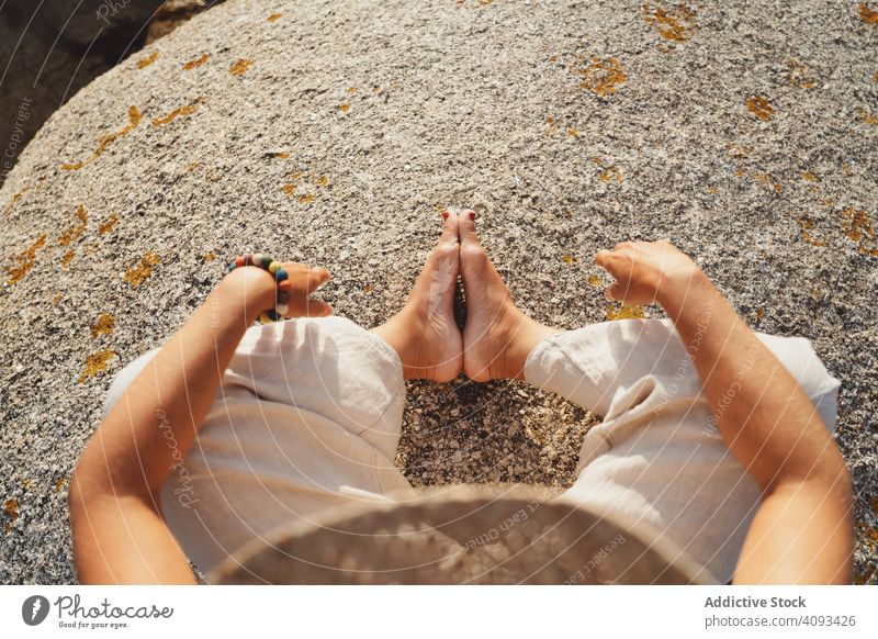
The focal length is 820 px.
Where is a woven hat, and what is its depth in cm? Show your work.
Location: (461, 547)
Edges: (206, 578), (698, 564)
Size in pixels = √((698 - 206)² + (578 - 564)²) = 492 px
Actual size ≈ 37.1 cm
Distance = focal length · actual size / size in pixels = 820 · 37.1 / 492 = 61.8 cm
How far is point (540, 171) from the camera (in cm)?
81.9
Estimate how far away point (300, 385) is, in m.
0.67
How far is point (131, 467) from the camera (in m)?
0.60
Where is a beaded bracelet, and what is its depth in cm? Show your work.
Location: (278, 279)
Edges: (248, 253), (282, 318)
Size in pixels = √((282 - 248)² + (318 - 253)²) = 73 px
Actual size ≈ 6.6 cm
Distance = focal length · actual size / size in pixels = 820 · 6.6 / 73 = 74.1 cm
